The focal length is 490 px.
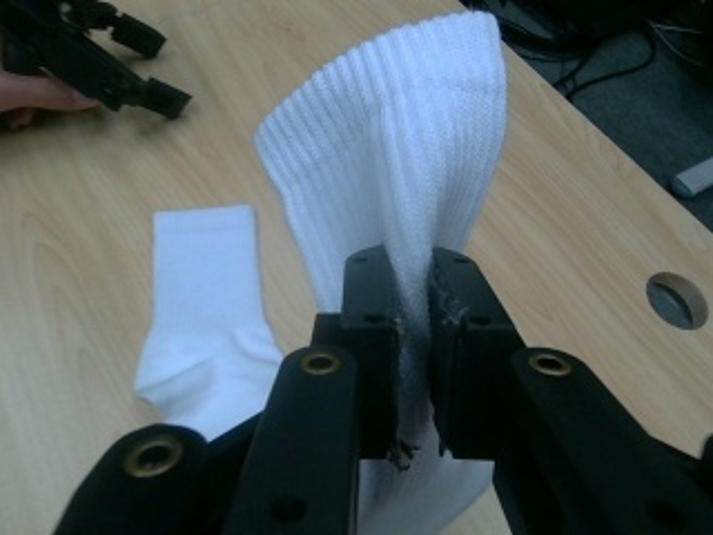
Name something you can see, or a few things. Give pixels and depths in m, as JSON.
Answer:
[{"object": "held sock", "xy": [395, 148], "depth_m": 0.108}, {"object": "table", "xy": [79, 273], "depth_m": 0.326}]

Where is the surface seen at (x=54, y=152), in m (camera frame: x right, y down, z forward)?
(-0.233, -0.088, 0.371)

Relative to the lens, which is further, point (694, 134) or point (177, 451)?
point (694, 134)

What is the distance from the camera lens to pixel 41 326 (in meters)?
0.30

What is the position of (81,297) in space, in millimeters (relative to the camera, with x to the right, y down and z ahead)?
(-181, 20, 317)

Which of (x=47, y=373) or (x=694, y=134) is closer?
(x=47, y=373)

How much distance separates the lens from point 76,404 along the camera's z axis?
285 mm

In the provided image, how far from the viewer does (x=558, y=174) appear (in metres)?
0.43

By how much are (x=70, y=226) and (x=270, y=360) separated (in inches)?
6.92

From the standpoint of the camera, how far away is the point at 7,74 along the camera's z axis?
0.33m

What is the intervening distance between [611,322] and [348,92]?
1.056ft

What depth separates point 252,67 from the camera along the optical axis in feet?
1.47

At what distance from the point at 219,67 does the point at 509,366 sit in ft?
1.47

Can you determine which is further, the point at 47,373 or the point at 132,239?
the point at 132,239

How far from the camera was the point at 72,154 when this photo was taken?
1.223 feet

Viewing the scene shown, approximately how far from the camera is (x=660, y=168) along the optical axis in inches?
52.99

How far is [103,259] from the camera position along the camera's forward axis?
0.33 metres

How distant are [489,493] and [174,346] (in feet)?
0.70
